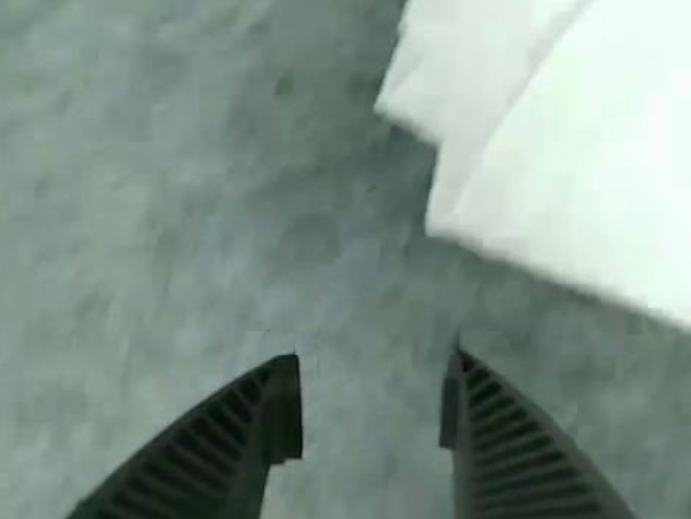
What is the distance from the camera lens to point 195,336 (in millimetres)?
181

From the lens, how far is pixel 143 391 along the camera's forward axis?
7.17 inches

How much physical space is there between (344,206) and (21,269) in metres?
0.091

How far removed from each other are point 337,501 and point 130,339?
7.1 cm

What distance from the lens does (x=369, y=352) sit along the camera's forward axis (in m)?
0.178

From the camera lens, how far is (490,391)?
4.72 inches

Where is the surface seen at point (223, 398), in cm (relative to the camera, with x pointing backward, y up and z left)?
(-11.6, -2.4, 2.1)

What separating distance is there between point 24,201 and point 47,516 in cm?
8.7

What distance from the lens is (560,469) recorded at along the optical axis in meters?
0.097

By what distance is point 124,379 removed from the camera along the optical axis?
7.18 inches

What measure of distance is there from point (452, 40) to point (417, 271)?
60 millimetres

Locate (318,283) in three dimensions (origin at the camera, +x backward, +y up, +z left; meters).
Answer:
(-0.179, -0.006, 0.007)

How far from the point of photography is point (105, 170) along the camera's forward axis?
0.182 m

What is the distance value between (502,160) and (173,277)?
0.093 m

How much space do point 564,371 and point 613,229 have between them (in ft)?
0.127

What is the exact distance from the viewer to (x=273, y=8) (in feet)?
0.586

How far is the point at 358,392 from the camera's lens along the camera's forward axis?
17.9 cm

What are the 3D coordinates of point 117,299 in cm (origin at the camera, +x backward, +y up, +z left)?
(-18.2, -1.1, 6.3)
